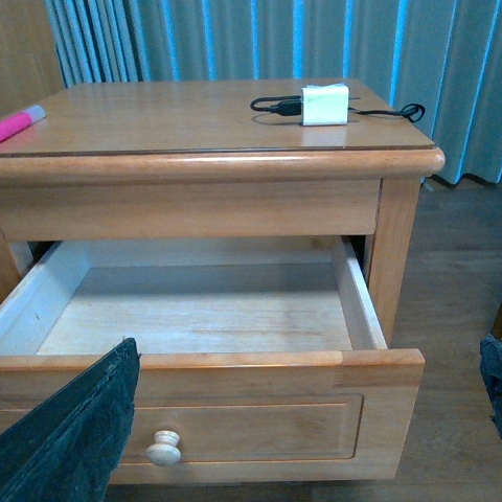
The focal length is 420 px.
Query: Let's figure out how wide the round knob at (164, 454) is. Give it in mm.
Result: 21 mm.
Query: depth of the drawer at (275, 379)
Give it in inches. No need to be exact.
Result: 11 in.
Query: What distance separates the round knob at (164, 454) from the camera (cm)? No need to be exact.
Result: 29 cm.
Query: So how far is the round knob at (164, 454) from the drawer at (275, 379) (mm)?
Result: 97 mm.
